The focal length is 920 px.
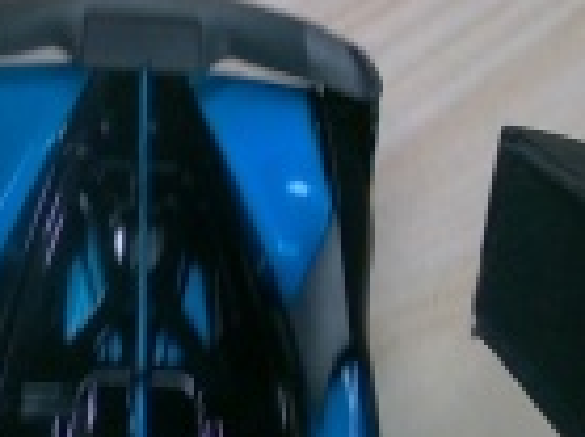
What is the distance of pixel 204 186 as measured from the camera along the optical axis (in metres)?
0.125

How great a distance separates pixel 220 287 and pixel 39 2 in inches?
1.99

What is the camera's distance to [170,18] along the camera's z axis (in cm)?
13.5

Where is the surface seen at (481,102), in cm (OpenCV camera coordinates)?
(3.4, -2.2, 18.4)

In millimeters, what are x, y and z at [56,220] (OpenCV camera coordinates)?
(-31, 1, 118)

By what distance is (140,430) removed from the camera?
0.353ft

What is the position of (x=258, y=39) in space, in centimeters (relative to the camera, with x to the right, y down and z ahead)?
(-0.5, -2.7, 13.8)

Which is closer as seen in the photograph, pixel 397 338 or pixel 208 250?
pixel 208 250

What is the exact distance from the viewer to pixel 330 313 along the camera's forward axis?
0.411 feet

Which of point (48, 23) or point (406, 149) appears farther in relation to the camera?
point (406, 149)

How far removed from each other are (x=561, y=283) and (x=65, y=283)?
57mm

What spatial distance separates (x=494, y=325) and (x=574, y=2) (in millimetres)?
118

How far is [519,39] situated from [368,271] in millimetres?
82

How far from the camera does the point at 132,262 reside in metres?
0.118

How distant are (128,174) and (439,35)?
0.292 feet

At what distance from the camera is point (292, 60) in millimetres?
138

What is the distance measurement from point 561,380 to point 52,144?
67 mm

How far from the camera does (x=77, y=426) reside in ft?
0.349

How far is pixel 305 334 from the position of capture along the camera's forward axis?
0.403ft

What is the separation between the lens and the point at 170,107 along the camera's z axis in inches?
5.06
